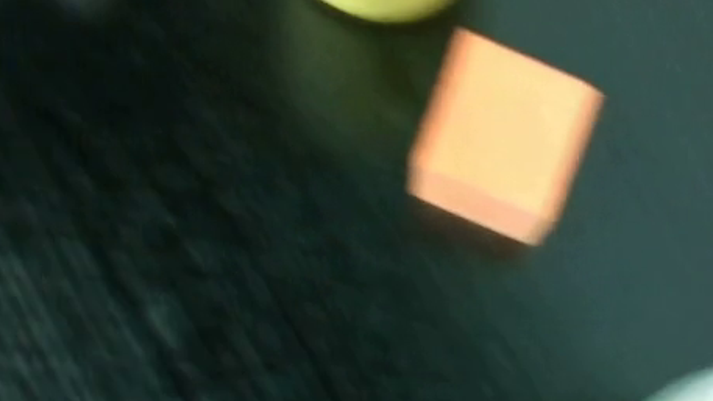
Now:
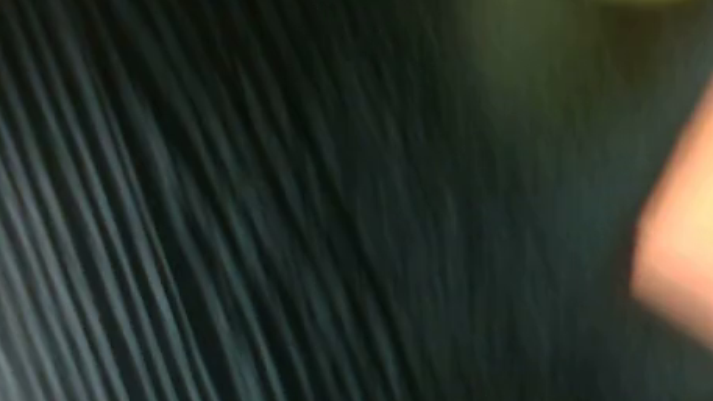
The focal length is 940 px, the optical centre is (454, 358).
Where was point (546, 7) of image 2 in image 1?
out of view
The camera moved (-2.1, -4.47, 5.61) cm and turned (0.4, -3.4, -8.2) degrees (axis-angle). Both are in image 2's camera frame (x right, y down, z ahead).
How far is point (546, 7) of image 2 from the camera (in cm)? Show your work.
Same point in image 1: out of view, so can't triangulate
Estimated depth ≈ 24.0 cm
